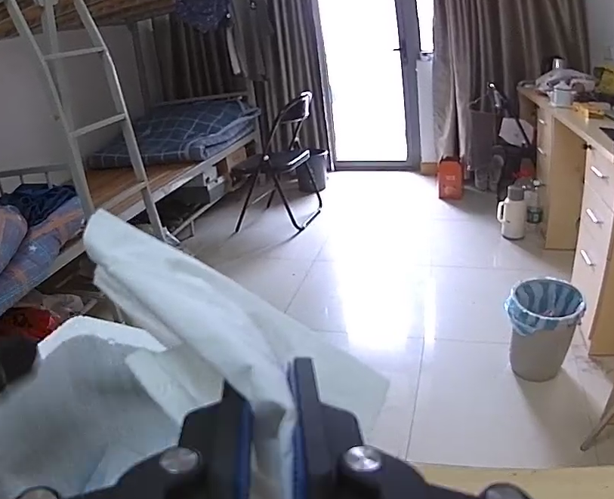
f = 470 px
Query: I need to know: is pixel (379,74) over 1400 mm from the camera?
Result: yes
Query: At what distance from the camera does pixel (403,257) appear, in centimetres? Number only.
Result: 230.9
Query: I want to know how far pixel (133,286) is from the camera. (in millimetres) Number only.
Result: 125
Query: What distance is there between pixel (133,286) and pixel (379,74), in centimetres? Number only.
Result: 355.3
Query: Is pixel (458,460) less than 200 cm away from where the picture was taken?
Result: yes
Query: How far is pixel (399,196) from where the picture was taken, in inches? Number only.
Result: 120.6
